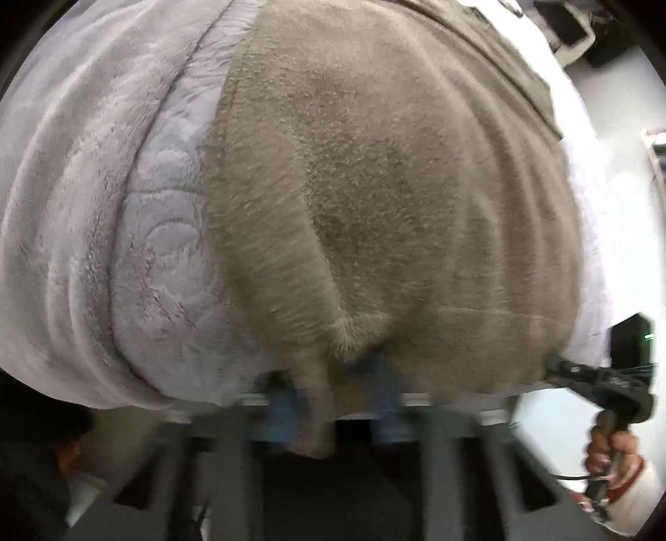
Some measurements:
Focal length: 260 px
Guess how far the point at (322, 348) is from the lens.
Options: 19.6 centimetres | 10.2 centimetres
10.2 centimetres
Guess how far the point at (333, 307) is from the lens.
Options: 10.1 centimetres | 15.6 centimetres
10.1 centimetres
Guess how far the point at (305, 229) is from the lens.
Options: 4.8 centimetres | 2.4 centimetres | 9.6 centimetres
9.6 centimetres
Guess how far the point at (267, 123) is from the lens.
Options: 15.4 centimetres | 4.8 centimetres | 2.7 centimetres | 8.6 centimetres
8.6 centimetres
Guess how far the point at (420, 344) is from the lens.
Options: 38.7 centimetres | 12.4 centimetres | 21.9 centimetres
12.4 centimetres
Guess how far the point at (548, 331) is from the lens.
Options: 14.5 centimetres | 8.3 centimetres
14.5 centimetres
